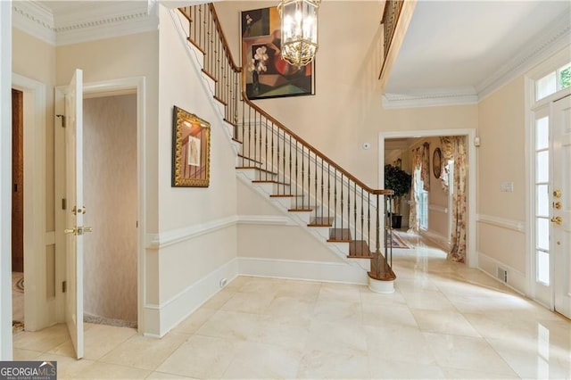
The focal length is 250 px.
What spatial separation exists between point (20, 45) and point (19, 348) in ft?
8.14

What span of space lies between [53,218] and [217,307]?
180 cm

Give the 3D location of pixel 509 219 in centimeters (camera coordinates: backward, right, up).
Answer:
(-329, 292, -39)

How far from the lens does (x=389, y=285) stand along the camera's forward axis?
3.09m

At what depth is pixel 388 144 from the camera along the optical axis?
8.66 meters

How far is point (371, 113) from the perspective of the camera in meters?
4.42

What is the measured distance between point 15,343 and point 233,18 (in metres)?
5.61

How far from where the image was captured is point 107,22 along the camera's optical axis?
2.23 m

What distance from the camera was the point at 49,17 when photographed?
228 centimetres

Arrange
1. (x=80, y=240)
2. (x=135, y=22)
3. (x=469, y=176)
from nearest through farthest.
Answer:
(x=80, y=240)
(x=135, y=22)
(x=469, y=176)

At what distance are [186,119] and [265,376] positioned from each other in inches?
90.3

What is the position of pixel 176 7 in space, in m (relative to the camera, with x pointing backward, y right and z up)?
(-2.24, -0.97, 1.61)

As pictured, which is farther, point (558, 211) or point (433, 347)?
point (558, 211)

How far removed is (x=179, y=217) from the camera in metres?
2.44

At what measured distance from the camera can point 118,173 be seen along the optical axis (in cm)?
336

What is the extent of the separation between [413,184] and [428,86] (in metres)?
4.81

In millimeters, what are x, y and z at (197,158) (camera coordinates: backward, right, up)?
(-2697, -937, 338)

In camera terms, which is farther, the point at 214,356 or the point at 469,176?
the point at 469,176

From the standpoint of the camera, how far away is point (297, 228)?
3596mm

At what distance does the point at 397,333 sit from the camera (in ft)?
7.30

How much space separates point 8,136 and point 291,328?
2293 millimetres

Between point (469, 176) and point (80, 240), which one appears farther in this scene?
point (469, 176)

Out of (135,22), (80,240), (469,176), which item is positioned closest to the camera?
(80,240)
